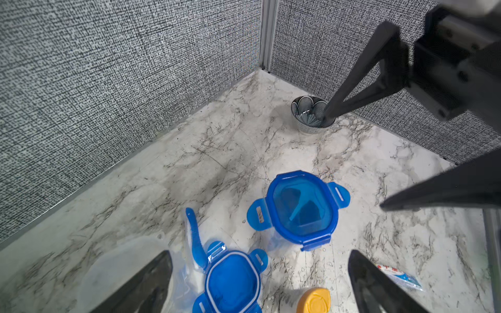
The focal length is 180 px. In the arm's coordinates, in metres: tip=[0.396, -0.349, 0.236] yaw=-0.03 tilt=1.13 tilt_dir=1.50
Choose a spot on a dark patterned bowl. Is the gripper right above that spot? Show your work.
Dark patterned bowl: at (311, 116)
Spot straight below the gripper: (243, 287)
Gap right in the picture ≈ 0.171 m
Gap up in the picture ≈ 0.363 m
Picture right, in the arm's axes = (cos(yaw), sin(yaw)) = (cos(-0.03), sin(-0.03)) = (1.000, -0.030)
Picture up, in the arm's axes = (-sin(yaw), cos(yaw)) = (0.030, 1.000)
Move = gap right · picture right + gap up · picture up = 0.171 · (1.000, -0.030) + 0.363 · (0.030, 1.000) = (0.182, 0.358) m
Target = tip + move = (0.396, -0.349) + (0.182, 0.358) = (0.578, 0.009) m
Distance to move = √(0.182² + 0.358²) = 0.402 m
Lined up (within 0.02 m)? 0.402 ≥ 0.02, so no
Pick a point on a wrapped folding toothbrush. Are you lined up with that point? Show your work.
Wrapped folding toothbrush: at (192, 232)
Spot straight below the gripper: (243, 287)
Gap right in the picture ≈ -0.088 m
Gap up in the picture ≈ 0.071 m
Picture right, in the arm's axes = (cos(yaw), sin(yaw)) = (cos(-0.03), sin(-0.03)) = (1.000, -0.030)
Picture up, in the arm's axes = (-sin(yaw), cos(yaw)) = (0.030, 1.000)
Move = gap right · picture right + gap up · picture up = -0.088 · (1.000, -0.030) + 0.071 · (0.030, 1.000) = (-0.086, 0.074) m
Target = tip + move = (0.396, -0.349) + (-0.086, 0.074) = (0.310, -0.275) m
Distance to move = √((-0.086)² + 0.074²) = 0.113 m
Lined up (within 0.02 m)? 0.113 ≥ 0.02, so no
